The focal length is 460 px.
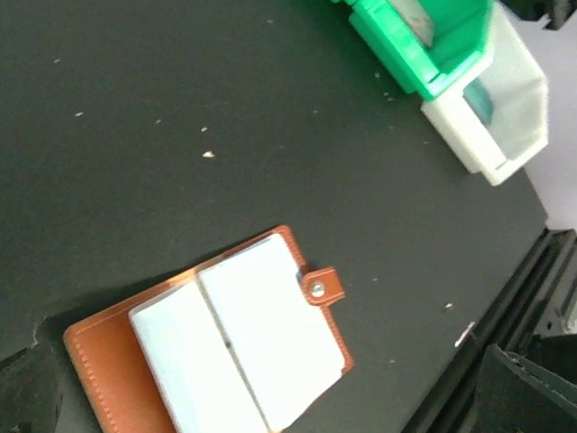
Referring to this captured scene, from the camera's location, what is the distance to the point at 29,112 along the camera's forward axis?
218 millimetres

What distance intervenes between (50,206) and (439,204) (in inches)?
14.00

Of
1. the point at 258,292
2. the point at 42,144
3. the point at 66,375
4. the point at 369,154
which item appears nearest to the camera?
the point at 66,375

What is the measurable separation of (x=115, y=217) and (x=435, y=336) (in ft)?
0.90

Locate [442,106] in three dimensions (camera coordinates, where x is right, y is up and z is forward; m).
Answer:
(0.150, 0.108, 0.453)

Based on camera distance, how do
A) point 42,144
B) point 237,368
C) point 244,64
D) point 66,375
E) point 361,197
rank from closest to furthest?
point 66,375 < point 42,144 < point 237,368 < point 244,64 < point 361,197

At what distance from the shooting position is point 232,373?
0.771 feet

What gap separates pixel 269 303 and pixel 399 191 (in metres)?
0.20

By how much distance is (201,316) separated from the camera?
0.768ft

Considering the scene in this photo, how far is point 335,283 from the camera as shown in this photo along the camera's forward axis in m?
0.30

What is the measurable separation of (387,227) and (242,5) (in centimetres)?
21.3

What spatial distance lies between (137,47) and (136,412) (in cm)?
20.7

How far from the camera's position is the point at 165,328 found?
0.21 m

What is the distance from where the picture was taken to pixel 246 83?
0.33m

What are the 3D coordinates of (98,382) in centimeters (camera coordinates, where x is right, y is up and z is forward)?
(-8.1, -7.0, 18.9)

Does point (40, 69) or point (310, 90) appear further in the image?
point (310, 90)

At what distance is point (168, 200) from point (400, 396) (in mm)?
215

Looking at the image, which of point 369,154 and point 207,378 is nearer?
point 207,378

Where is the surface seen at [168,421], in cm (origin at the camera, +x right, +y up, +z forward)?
(-5.5, -9.4, 20.5)

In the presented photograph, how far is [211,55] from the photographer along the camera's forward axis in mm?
314

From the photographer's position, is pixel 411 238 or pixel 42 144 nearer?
pixel 42 144

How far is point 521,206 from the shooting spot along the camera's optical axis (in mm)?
589

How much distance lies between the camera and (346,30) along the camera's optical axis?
1.466 ft
